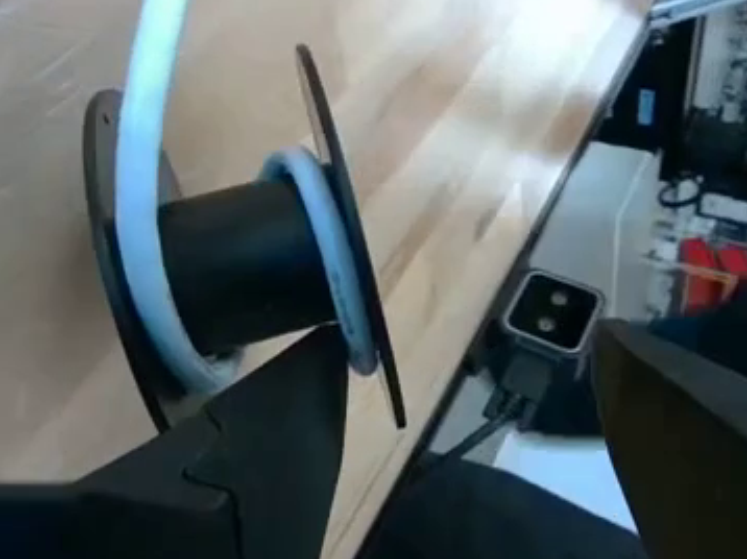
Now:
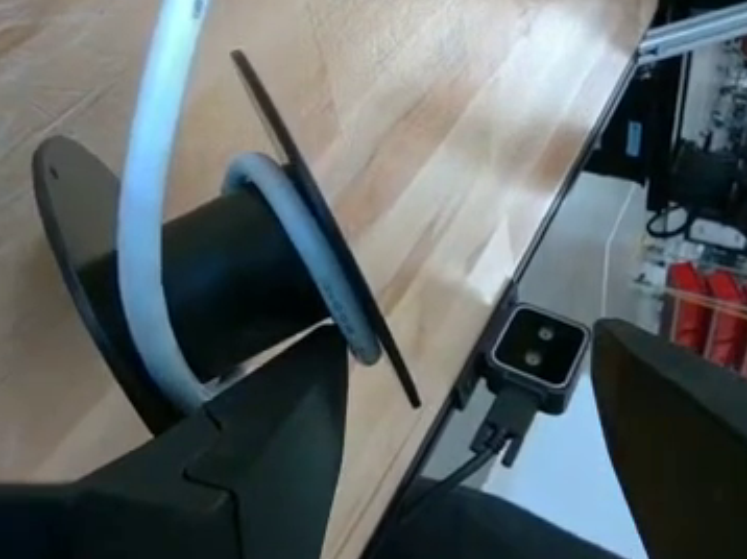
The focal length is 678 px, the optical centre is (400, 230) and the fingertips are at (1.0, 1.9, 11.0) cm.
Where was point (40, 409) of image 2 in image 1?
[49, 362]
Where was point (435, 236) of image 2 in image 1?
[445, 201]
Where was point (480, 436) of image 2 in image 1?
[494, 402]
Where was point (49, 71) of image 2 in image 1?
[45, 9]
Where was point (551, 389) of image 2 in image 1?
[565, 353]
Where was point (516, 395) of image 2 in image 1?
[529, 360]
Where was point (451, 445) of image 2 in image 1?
[462, 413]
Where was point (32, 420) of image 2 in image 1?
[41, 372]
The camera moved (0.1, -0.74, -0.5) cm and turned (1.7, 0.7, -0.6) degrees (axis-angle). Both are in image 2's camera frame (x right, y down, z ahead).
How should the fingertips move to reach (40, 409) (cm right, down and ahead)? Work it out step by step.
In image 1: (49, 362)
Lens distortion: small
Corrected for the turn = (49, 362) rotated by (-1.7, -0.7, 0.6) degrees = (35, 380)
Shift in y = 380 - 409 = -29 px
Pixels from centre = 380 - 230 = 150 px
Depth = (focal length * move down - pixels from centre * move ahead) / shift = (678 * (-0.74) - 150 * (-0.5)) / (-29) = (-501.72 - (-75)) / (-29) = -426.72 / (-29) = 14.7 cm
Right of the camera = (x - centre x) * depth / focal length = (40 - 400) * 14.7 / 678 = -7.8 cm
Down from the camera = (y - centre y) * depth / focal length = (409 - 230) * 14.7 / 678 = 3.9 cm
Offset = (right, down, depth) - fingertips = (-7.8, 3.9, 14.7) - (1.0, 1.9, 11.0) = (-8.8, 2.0, 3.7) cm
Would the fingertips close on that exact spot? no
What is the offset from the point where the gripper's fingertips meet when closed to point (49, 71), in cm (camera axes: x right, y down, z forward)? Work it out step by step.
In image 1: (45, 9)
Lens distortion: small
Corrected for the turn = (45, 9) rotated by (-1.7, -0.7, 0.6) degrees = (40, 26)
Shift in y = 26 - 71 = -45 px
Pixels from centre = 26 - 230 = -204 px
Depth = (focal length * move down - pixels from centre * move ahead) / shift = (678 * (-0.74) - (-204) * (-0.5)) / (-45) = (-501.72 - 102) / (-45) = -603.72 / (-45) = 13.4 cm
Right of the camera = (x - centre x) * depth / focal length = (49 - 400) * 13.4 / 678 = -6.9 cm
Down from the camera = (y - centre y) * depth / focal length = (71 - 230) * 13.4 / 678 = -3.1 cm
Offset = (right, down, depth) - fingertips = (-6.9, -3.1, 13.4) - (1.0, 1.9, 11.0) = (-7.9, -5.0, 2.4) cm
Would the fingertips close on that exact spot? no
